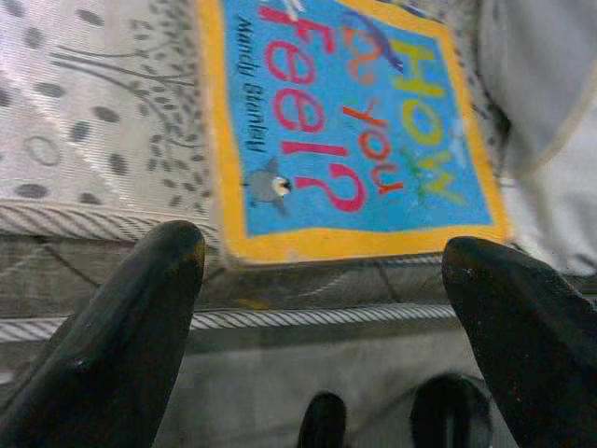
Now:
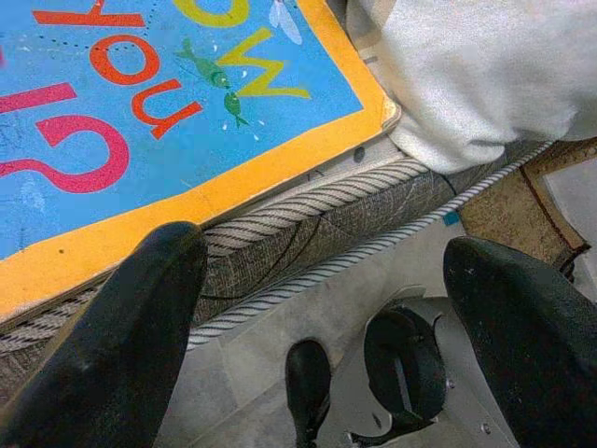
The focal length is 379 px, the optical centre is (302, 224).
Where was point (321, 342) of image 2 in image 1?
[344, 402]
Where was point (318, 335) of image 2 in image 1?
[343, 395]
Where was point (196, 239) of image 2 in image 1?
on the gripper
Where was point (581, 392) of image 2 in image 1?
on the gripper
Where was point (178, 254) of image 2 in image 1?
on the gripper
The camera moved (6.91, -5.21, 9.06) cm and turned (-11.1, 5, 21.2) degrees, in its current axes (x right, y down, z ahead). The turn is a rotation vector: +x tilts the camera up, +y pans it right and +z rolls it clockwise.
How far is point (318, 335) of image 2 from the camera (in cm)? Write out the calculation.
Same point in image 1: (343, 395)
Lens distortion: small
Corrected for the turn = (343, 395) rotated by (11.1, -5, -21.2) degrees = (351, 295)
Disparity in y = 295 - 335 = -40 px
Pixels from centre = 295 - 224 = 71 px
Depth = (focal length * move down - pixels from centre * move ahead) / disparity = (379 * (-5.21) - 71 * 9.06) / (-40) = (-1974.59 - 643.26) / (-40) = -2617.85 / (-40) = 65.4 cm
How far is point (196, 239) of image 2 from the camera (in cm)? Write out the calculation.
Same point in image 1: it moves with the camera, so can't triangulate
Depth by eye ~ 9.4 cm
